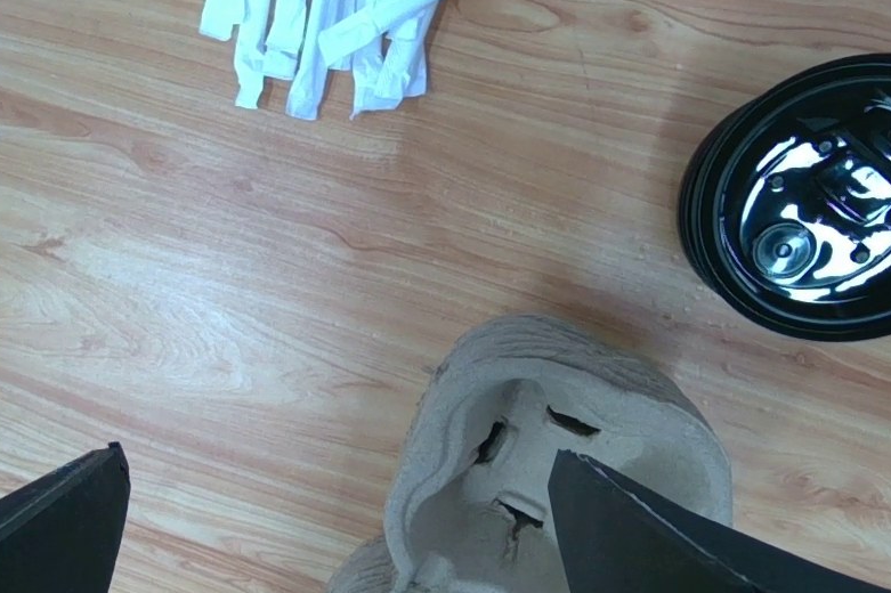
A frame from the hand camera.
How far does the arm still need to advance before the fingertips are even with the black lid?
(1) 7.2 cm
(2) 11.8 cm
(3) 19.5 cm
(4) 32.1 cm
2
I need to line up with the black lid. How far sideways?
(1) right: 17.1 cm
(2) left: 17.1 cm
1
